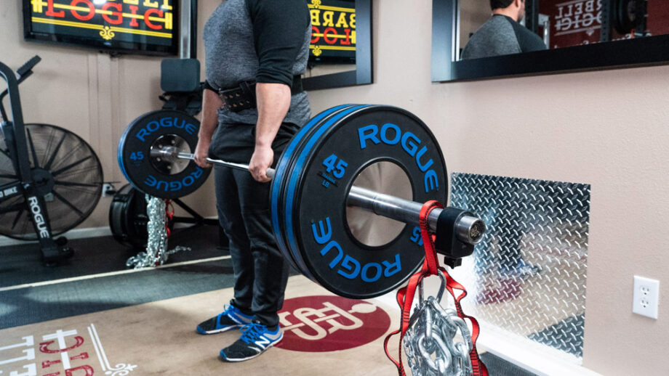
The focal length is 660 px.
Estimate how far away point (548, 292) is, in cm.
228.0
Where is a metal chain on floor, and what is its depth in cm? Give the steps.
Location: (155, 237)
Opposite edges: (150, 266), (161, 198)
Span in the image = √((161 - 150)² + (266 - 198)²) = 69 px
Actual span ≈ 36.4 cm
Distance from the camera = focal length · actual span / span in the image = 660 · 36.4 / 69 = 348.2 cm
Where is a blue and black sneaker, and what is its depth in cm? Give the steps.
Location: (251, 342)
Opposite edges: (220, 358), (280, 328)
Span in the image = √((280 - 220)² + (358 - 328)²) = 67 px
Actual span ≈ 23.8 cm
Distance from the camera = focal length · actual span / span in the image = 660 · 23.8 / 67 = 234.4 cm
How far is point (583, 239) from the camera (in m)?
2.163
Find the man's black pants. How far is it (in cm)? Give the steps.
Location: (251, 244)
Opposite edges: (234, 168), (270, 325)
Span in the image = √((270 - 234)² + (325 - 168)²) = 161 px
Actual span ≈ 57.8 cm
Distance from the camera = focal length · actual span / span in the image = 660 · 57.8 / 161 = 236.9 cm
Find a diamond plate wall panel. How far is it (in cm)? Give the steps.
Location: (527, 258)
Opposite edges: (507, 178), (552, 346)
Span in the image = √((552 - 507)² + (346 - 178)²) = 174 px
Actual span ≈ 62.0 cm
Distance from the camera = focal length · actual span / span in the image = 660 · 62.0 / 174 = 235.2 cm
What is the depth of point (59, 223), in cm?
379.0
